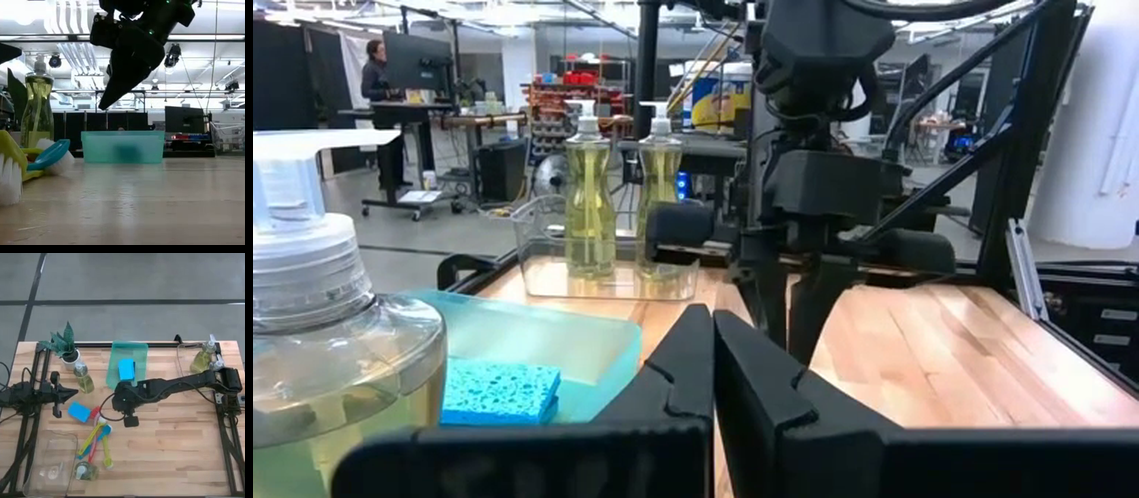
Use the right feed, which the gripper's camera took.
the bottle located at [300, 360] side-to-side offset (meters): 0.10 to the left
